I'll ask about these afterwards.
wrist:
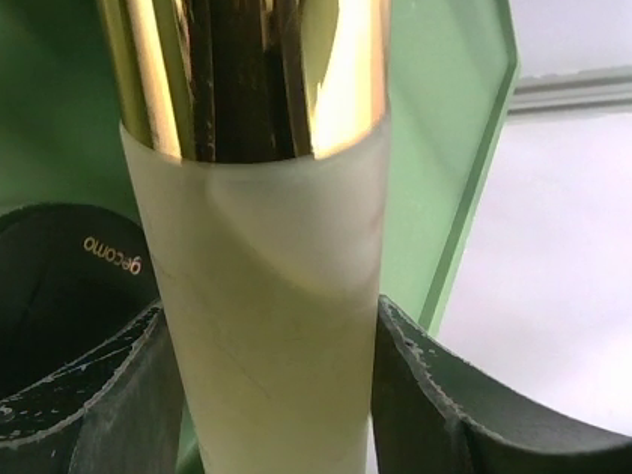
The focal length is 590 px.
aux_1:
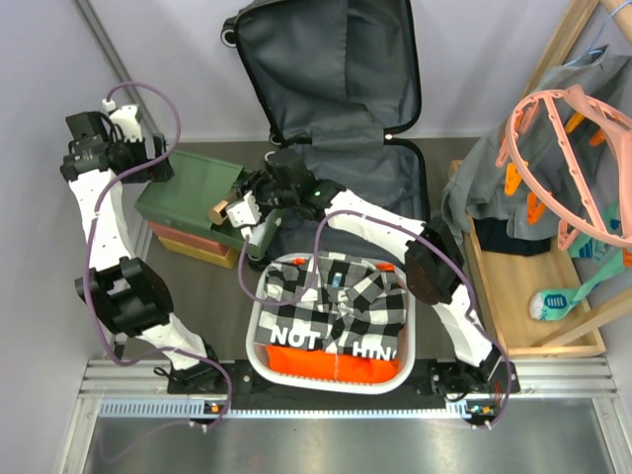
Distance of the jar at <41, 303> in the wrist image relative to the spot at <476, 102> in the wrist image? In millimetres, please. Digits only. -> 182
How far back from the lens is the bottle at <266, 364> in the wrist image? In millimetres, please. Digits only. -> 108
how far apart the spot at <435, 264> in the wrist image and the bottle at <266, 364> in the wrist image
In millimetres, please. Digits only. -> 110
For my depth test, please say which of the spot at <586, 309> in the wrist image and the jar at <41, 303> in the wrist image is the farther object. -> spot at <586, 309> in the wrist image
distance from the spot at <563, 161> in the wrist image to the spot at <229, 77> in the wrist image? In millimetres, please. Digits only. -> 551
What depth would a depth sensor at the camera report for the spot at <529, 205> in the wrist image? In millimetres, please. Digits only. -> 563
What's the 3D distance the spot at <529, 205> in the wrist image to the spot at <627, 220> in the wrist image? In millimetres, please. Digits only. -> 85
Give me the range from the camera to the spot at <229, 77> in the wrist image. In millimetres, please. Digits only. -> 77
